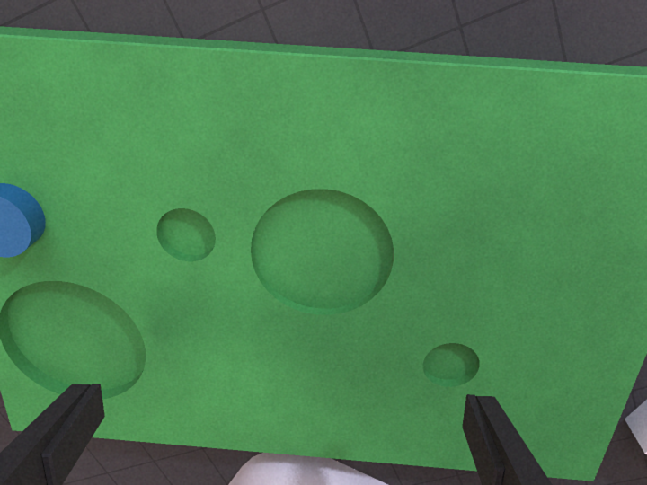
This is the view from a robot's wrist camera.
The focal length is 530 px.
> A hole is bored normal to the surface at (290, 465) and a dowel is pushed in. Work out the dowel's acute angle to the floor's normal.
about 90 degrees
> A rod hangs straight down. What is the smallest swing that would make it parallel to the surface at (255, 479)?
about 0 degrees
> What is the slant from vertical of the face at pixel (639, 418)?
about 0 degrees
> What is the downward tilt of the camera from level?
about 63 degrees
